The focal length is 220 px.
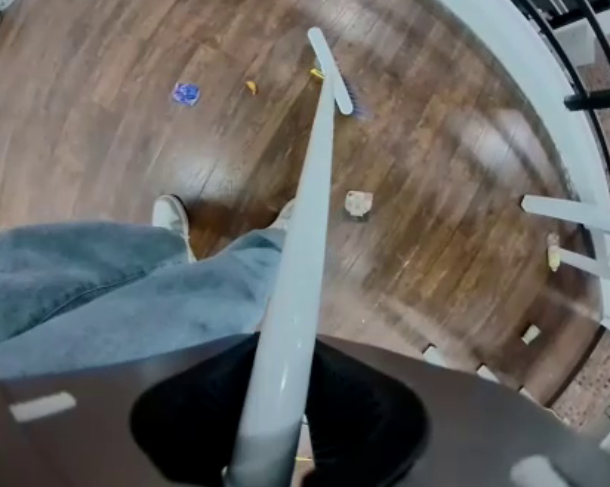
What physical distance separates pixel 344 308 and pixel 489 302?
0.691 m

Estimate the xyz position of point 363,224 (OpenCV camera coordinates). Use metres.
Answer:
(0.175, -0.056, 0.660)

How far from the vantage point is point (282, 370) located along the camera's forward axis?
8.5cm

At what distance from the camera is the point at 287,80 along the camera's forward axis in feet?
1.686

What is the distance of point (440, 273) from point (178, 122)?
38.55 inches

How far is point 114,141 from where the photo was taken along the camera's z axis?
0.493m

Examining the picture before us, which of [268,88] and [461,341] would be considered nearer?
[268,88]

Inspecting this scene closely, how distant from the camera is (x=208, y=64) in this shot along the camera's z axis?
470 millimetres

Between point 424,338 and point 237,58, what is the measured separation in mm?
1171

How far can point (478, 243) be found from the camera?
0.740 m

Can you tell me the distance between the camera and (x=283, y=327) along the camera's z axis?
96mm

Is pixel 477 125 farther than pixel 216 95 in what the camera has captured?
Yes

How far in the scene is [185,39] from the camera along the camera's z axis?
0.434m

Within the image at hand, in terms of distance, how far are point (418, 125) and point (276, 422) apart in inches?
29.82

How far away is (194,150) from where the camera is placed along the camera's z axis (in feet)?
1.767

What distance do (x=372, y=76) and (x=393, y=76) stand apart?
0.224ft

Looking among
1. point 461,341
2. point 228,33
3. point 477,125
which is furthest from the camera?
point 461,341

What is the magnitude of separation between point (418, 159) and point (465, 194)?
0.232 metres

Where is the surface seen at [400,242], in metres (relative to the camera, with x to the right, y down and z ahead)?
(0.306, -0.002, 0.693)

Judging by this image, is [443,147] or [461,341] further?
[461,341]

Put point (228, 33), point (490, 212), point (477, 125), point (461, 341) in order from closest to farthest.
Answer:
1. point (228, 33)
2. point (477, 125)
3. point (490, 212)
4. point (461, 341)

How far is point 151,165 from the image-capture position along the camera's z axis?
53.3 centimetres

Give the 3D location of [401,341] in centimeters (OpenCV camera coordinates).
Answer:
(38.3, 38.7, 82.4)
